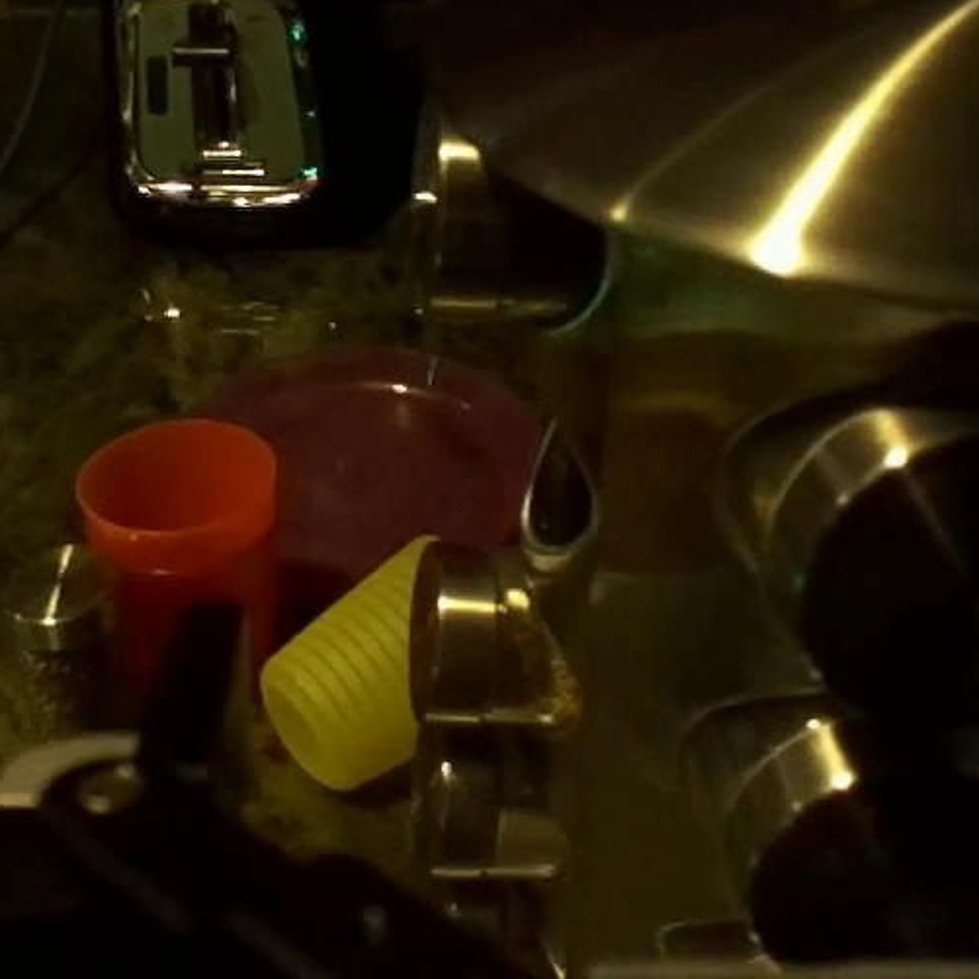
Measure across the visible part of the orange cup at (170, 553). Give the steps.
True size ≈ 6.1 cm
Edges: (109, 566), (270, 533)
Apparent size = √((270 − 109)² + (566 − 533)²) = 164 px
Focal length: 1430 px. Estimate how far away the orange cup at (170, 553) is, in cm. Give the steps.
Depth = focal length × true size ÷ apparent size = 1430 × 6.1 ÷ 164 = 53.2 cm
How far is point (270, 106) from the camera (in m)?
0.887
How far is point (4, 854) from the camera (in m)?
0.113
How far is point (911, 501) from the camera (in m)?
0.175
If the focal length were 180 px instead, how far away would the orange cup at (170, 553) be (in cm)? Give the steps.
Depth = focal length × true size ÷ apparent size = 180 × 6.1 ÷ 164 = 6.7 cm
